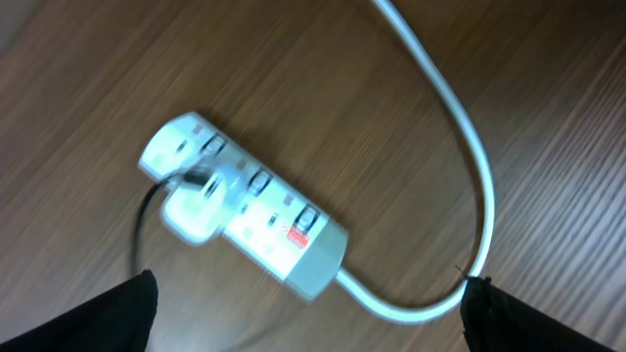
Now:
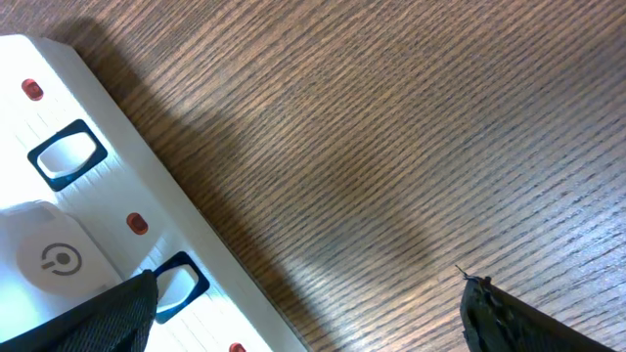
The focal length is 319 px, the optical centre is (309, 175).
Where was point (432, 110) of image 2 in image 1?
[330, 107]
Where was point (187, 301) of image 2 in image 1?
[265, 187]
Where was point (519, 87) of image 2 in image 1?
[353, 93]
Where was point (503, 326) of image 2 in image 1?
on the gripper
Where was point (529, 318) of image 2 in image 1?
on the gripper
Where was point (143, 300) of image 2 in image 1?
on the gripper
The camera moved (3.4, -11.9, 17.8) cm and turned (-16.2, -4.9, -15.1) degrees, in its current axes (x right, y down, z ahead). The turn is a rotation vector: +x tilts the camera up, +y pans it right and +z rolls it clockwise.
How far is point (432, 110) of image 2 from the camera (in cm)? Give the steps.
In image 1: (330, 107)
Lens distortion: small
Corrected for the turn = (330, 107) rotated by (16.2, 4.9, 15.1) degrees = (393, 16)
Disparity in y = 16 − 110 = -94 px
Pixels from centre = 16 − 175 = -159 px
Depth = (focal length × move down − pixels from centre × move ahead) ÷ disparity = (319 × (-11.9) − (-159) × 17.8) ÷ (-94) = (-3796.1 − (-2830.2)) ÷ (-94) = -965.9 ÷ (-94) = 10.3 cm
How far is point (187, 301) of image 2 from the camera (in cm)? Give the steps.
In image 1: (265, 187)
Lens distortion: small
Corrected for the turn = (265, 187) rotated by (16.2, 4.9, 15.1) degrees = (302, 88)
Disparity in y = 88 − 301 = -213 px
Pixels from centre = 88 − 175 = -87 px
Depth = (focal length × move down − pixels from centre × move ahead) ÷ disparity = (319 × (-11.9) − (-87) × 17.8) ÷ (-213) = (-3796.1 − (-1548.6)) ÷ (-213) = -2247.5 ÷ (-213) = 10.6 cm
